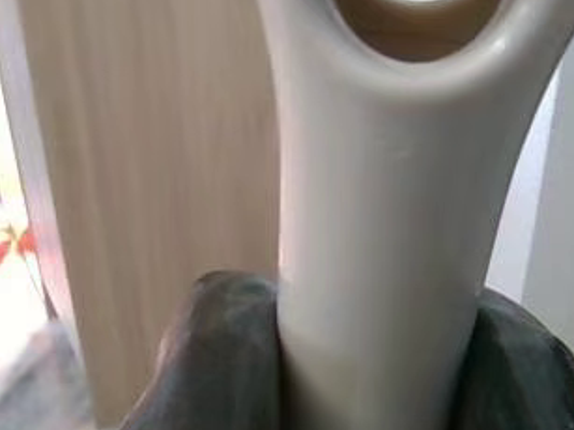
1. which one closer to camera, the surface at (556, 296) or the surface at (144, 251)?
surface at (556, 296)
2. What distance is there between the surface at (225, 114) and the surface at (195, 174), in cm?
9.7
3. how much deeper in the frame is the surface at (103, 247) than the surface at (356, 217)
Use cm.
102.1
